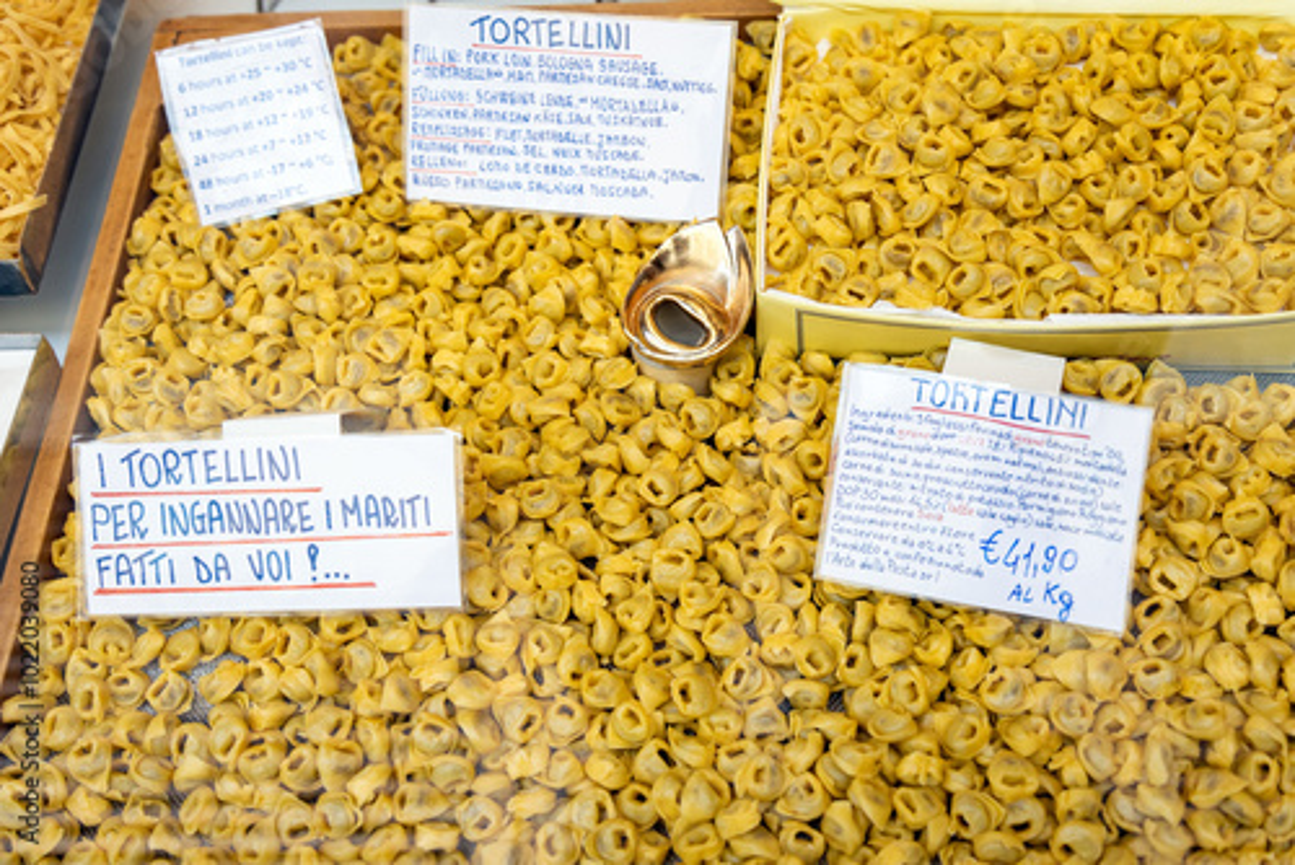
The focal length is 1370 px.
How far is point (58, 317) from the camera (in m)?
0.922
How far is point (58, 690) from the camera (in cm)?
75.7
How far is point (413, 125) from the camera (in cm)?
88.6
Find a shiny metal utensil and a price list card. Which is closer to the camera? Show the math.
Shiny metal utensil: pixel (690, 304), depth ~ 80.2 cm
Price list card: pixel (268, 527), depth ~ 72.6 cm
Depths: 72.6 < 80.2
Answer: price list card
